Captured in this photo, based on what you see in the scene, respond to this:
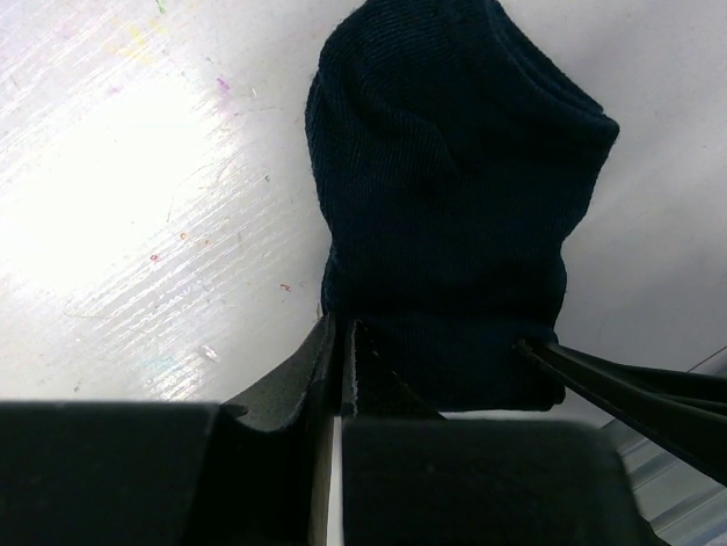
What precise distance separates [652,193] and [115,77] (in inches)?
7.08

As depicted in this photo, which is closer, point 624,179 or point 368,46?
point 368,46

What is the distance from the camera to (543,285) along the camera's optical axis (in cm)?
14.9

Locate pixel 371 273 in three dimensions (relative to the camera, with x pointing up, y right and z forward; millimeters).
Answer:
(0, 3, 140)

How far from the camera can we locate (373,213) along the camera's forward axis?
13.7 centimetres

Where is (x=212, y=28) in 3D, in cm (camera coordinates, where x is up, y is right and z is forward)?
(7.1, -4.4, 13.1)

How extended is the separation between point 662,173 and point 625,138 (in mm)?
20

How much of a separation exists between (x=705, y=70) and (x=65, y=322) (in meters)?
0.23

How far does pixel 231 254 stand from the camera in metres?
0.15

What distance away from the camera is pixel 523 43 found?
0.13m

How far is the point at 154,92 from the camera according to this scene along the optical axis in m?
0.13

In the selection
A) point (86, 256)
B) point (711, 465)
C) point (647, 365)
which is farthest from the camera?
point (647, 365)

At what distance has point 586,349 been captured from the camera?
0.17 meters

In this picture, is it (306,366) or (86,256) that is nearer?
(306,366)

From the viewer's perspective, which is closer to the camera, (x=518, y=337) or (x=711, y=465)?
(x=711, y=465)

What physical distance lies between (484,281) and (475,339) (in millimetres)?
19

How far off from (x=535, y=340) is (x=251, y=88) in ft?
0.39

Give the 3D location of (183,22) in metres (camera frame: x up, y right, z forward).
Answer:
(0.072, -0.052, 0.130)

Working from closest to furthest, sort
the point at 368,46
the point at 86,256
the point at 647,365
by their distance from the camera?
the point at 368,46 < the point at 86,256 < the point at 647,365

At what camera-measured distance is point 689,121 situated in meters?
0.15

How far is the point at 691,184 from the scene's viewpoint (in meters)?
0.16

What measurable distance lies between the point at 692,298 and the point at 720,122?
0.07 m

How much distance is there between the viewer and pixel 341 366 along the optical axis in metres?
0.11
